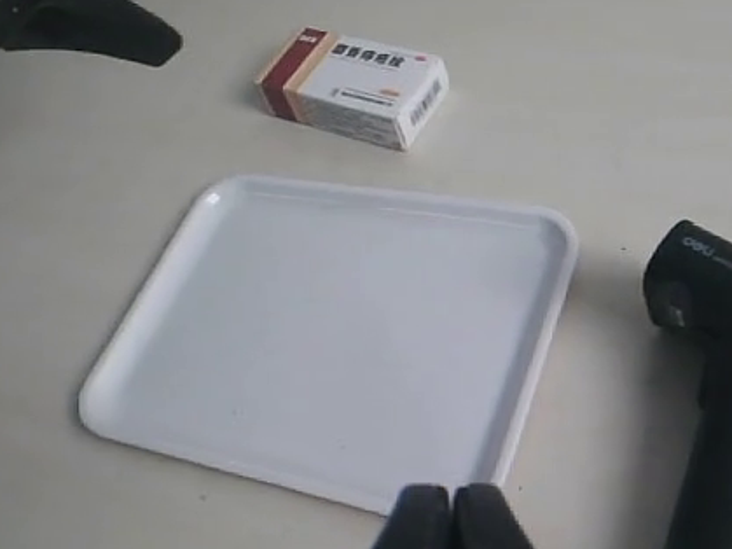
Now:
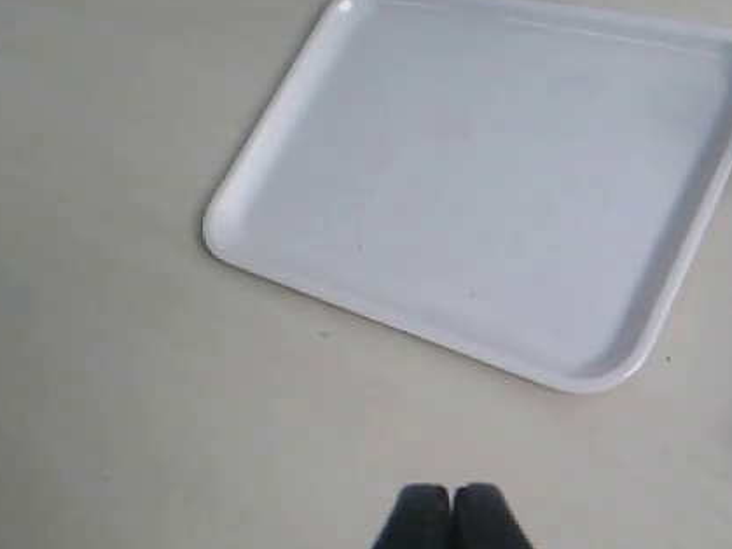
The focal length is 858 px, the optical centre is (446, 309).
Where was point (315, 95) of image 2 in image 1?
[187, 277]
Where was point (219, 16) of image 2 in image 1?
[92, 212]
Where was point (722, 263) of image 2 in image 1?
[558, 400]
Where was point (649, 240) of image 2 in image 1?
[495, 385]
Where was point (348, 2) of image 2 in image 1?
[215, 195]
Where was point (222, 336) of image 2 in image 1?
[98, 511]
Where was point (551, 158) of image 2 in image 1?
[405, 320]
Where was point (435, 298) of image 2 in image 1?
[308, 453]
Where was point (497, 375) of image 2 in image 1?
[369, 520]
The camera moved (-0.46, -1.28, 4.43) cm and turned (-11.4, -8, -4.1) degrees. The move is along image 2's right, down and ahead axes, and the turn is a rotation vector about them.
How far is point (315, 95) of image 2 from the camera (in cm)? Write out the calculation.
Match in image 1: (187, 277)
Lens distortion: small
With the camera's turn undone = (187, 277) rotated by (11.4, 8, 4.1) degrees = (317, 92)
Shift in y = 92 − 95 = -3 px, too small to triangulate
Depth ≈ 50.2 cm
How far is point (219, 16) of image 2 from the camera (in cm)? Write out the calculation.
Match in image 1: (92, 212)
Lens distortion: small
With the camera's turn undone = (92, 212) rotated by (11.4, 8, 4.1) degrees = (227, 20)
Shift in x = 227 − 219 = 8 px, too small to triangulate
Depth ≈ 55.8 cm
